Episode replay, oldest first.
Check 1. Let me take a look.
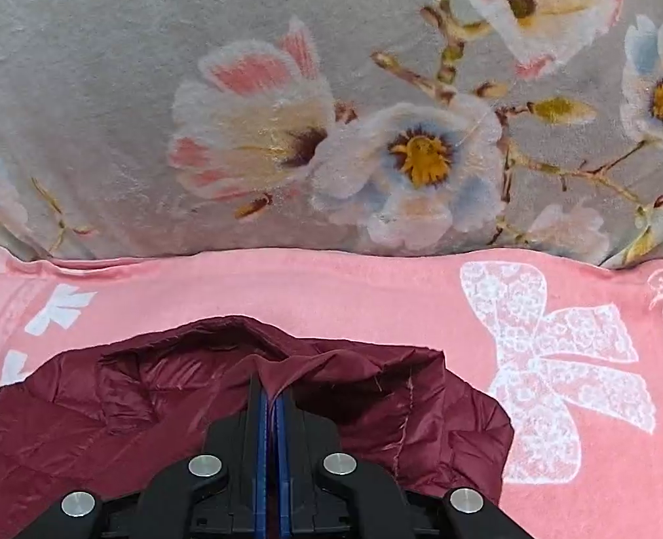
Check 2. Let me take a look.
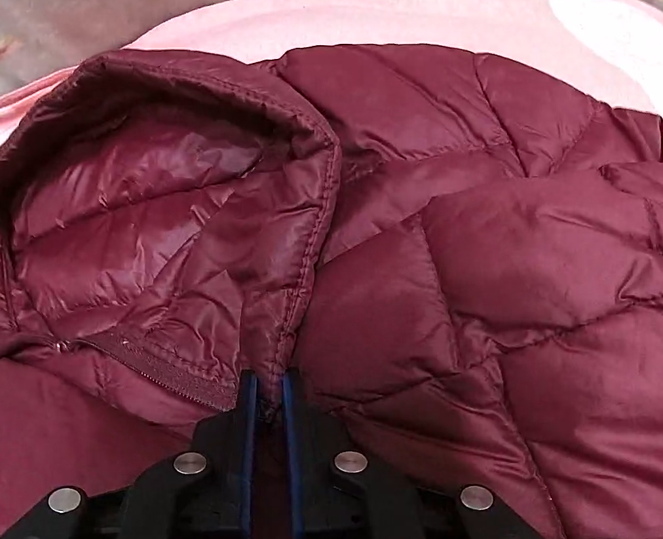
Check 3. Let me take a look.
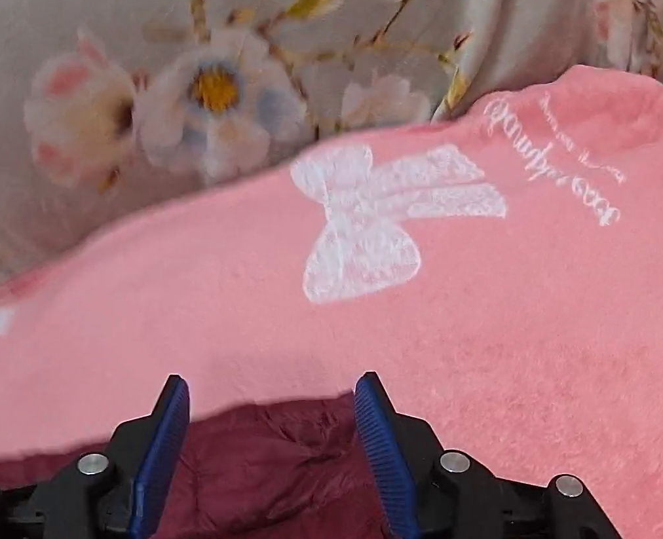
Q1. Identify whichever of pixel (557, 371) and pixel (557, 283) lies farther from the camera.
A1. pixel (557, 283)

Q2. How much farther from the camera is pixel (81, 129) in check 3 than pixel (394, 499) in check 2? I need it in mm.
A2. 356

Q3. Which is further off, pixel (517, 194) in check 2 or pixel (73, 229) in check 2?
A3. pixel (73, 229) in check 2

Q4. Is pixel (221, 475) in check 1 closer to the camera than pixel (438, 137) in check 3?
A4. yes

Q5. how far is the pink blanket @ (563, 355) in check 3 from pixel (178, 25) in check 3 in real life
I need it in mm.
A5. 495

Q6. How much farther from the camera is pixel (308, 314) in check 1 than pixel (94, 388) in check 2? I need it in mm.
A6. 308

